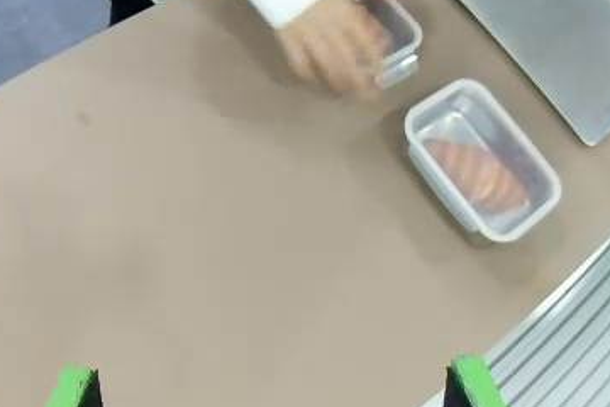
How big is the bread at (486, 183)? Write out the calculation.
Physical span ~ 11.9 cm
Edges: (444, 141), (512, 209)
Span in the image = sqrt((512 - 444)**2 + (209 - 141)**2) = 96 px
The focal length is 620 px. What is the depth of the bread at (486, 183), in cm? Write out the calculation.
Depth = focal length * physical span / span in the image = 620 * 11.9 / 96 = 76.9 cm
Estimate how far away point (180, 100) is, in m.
0.731
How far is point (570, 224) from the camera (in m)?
0.734
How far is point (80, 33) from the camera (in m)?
1.780
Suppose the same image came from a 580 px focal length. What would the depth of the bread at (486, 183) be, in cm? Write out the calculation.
Depth = focal length * physical span / span in the image = 580 * 11.9 / 96 = 71.9 cm
